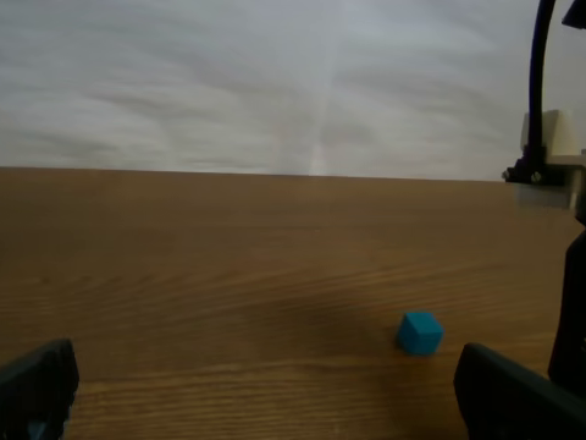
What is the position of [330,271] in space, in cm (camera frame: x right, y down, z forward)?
(4.1, 5.8, 45.0)

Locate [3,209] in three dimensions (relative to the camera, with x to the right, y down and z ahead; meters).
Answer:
(-0.347, -0.012, 0.444)

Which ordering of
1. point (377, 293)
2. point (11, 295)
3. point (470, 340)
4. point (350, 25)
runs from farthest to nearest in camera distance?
point (350, 25) > point (377, 293) > point (470, 340) > point (11, 295)

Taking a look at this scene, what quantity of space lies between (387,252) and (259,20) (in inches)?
14.13

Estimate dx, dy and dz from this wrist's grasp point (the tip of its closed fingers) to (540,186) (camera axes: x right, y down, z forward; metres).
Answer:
(0.143, -0.054, 0.132)

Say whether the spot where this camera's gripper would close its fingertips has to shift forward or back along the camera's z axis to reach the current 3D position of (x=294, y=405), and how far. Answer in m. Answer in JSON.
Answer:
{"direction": "forward", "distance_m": 0.195}

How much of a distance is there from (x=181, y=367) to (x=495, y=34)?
0.677 metres

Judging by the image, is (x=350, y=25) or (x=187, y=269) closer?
(x=187, y=269)

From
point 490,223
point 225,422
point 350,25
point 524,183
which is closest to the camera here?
point 524,183

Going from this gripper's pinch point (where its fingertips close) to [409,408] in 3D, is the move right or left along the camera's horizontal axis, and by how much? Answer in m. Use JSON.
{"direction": "right", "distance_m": 0.096}

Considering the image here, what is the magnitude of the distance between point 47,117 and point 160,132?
156 millimetres

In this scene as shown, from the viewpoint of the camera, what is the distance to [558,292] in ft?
1.616

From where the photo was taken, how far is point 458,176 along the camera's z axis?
786 mm

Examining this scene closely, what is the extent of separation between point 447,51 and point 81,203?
593 mm

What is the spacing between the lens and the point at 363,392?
0.312 metres

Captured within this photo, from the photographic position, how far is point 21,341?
0.959 ft

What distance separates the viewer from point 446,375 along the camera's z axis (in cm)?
34.4

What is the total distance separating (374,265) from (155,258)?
250 mm

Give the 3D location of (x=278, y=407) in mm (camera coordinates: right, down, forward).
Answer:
(-11, 136, 287)

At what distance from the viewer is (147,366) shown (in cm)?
29.5

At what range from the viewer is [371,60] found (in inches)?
24.34

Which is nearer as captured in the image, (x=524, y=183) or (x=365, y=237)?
(x=524, y=183)

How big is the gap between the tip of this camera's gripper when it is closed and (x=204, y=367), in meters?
0.231

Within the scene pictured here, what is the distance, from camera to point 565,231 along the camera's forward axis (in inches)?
25.88

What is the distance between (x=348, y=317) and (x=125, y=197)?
13.19 inches

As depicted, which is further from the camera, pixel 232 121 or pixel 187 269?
pixel 232 121

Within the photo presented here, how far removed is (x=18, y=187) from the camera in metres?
0.496
